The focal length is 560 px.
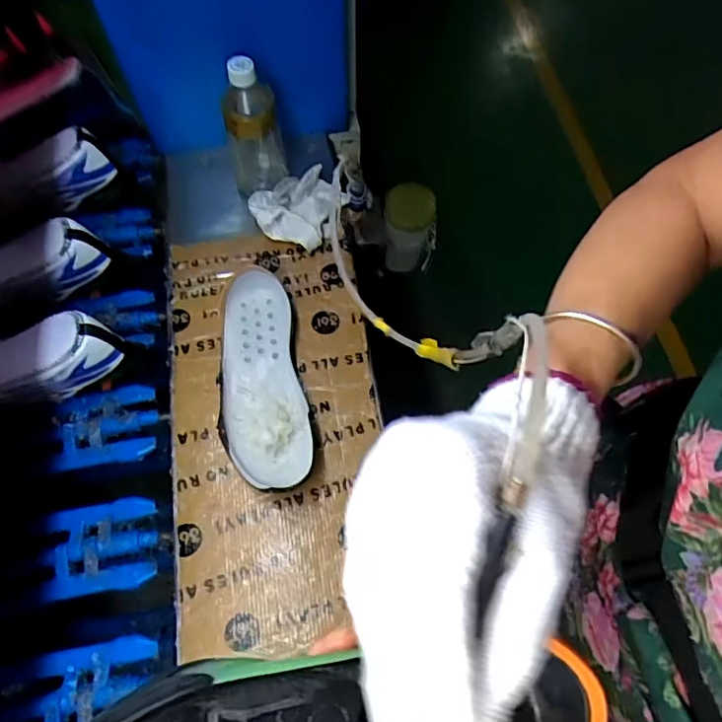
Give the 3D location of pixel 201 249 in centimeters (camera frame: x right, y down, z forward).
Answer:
(-20.0, -14.0, 70.2)

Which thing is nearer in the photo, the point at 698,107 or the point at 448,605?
the point at 448,605

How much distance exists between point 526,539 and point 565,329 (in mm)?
129

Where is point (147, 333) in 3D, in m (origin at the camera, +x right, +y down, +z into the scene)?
(-0.269, -0.034, 0.706)

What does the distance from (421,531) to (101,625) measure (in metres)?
0.70

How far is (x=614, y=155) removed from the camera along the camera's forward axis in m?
1.08

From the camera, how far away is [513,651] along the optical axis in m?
0.19

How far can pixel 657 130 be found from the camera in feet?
3.38

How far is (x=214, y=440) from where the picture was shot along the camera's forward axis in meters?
0.61

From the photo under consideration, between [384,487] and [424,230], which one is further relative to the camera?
[424,230]

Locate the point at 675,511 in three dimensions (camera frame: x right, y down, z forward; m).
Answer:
(0.143, 0.068, 0.254)

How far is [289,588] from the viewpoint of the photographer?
1.814 ft

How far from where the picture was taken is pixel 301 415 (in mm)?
601

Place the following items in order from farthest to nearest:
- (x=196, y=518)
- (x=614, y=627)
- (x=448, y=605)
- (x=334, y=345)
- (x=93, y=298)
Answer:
(x=93, y=298) > (x=334, y=345) > (x=196, y=518) > (x=614, y=627) > (x=448, y=605)

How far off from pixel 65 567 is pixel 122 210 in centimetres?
45.7

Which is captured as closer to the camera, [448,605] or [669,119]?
[448,605]

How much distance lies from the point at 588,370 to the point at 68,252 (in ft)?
1.91

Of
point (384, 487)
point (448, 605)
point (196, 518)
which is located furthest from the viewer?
point (196, 518)

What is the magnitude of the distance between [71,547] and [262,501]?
214 millimetres

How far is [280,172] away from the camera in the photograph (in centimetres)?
73.7

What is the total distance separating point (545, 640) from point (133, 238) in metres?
0.72

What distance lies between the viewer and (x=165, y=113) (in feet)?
2.51

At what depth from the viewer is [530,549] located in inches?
7.80
